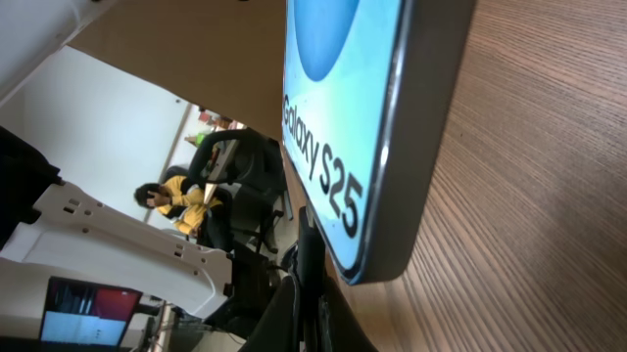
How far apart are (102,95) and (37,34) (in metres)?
2.126

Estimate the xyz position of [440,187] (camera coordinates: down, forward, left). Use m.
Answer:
(0.013, 0.342, -0.140)

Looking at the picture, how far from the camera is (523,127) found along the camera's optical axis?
28.1 centimetres

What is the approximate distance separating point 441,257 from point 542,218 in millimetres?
98

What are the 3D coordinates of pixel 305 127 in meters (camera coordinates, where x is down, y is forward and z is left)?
(-0.010, 0.069, 0.001)

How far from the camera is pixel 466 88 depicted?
35.3 centimetres

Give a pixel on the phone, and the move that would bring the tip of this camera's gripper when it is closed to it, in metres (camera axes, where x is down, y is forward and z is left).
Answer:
[358,117], offset (-0.042, -0.053, -0.006)

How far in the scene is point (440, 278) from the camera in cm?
30.6

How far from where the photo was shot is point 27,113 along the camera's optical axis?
1.909m

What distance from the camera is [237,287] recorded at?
36.5 centimetres

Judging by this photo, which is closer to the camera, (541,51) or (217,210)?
(541,51)

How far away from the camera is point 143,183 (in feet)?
7.514

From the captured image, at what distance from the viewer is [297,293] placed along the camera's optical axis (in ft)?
0.261

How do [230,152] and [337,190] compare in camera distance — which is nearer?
[337,190]

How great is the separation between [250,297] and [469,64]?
0.371 m

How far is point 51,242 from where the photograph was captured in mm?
268

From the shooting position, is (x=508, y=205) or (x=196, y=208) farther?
(x=196, y=208)

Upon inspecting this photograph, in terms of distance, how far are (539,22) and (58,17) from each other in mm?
395
